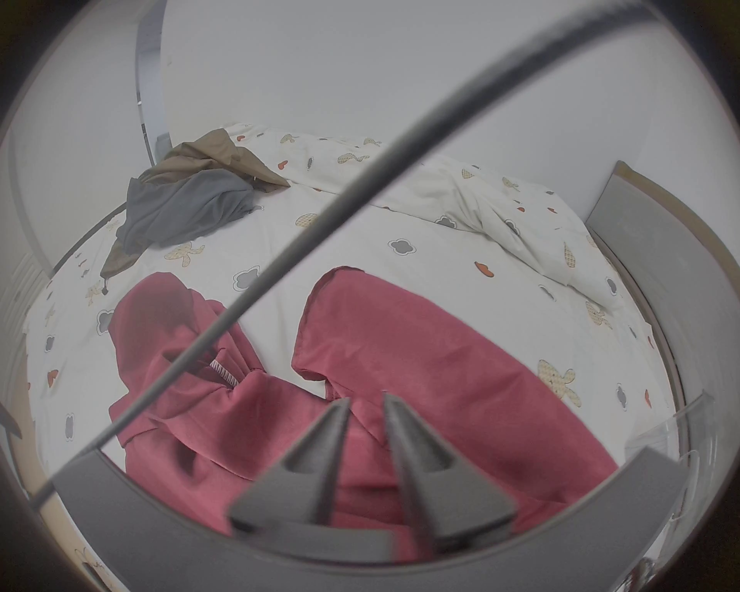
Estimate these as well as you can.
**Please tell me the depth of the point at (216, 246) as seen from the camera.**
about 11.6 in

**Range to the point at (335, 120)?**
about 28.8 in

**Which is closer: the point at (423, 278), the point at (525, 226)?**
the point at (423, 278)

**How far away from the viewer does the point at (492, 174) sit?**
about 25.2 in

